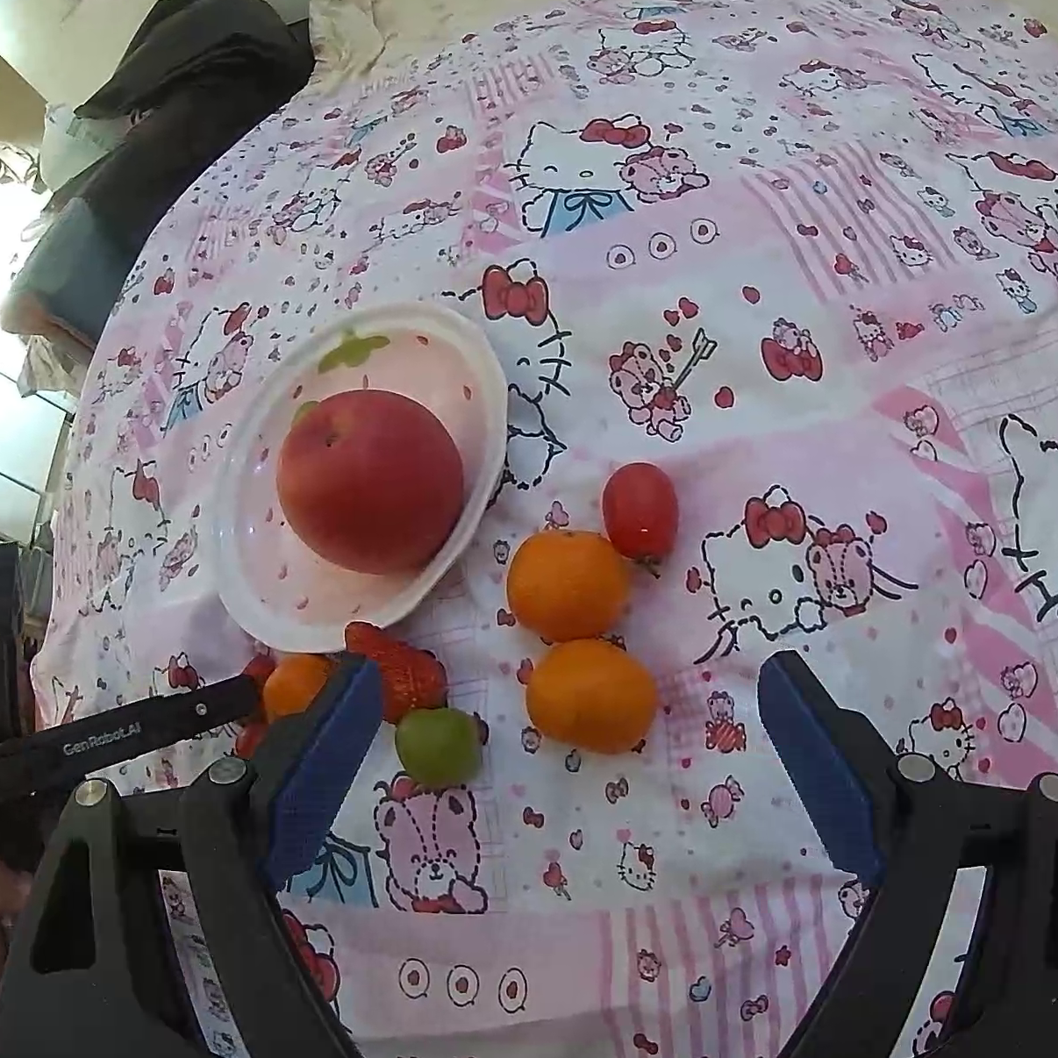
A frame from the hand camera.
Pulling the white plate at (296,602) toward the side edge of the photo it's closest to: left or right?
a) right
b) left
b)

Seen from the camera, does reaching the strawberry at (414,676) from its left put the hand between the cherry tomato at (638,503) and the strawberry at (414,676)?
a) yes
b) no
b)

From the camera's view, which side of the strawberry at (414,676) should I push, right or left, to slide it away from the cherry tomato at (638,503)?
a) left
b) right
b)

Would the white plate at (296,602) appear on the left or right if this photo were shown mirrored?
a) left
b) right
b)

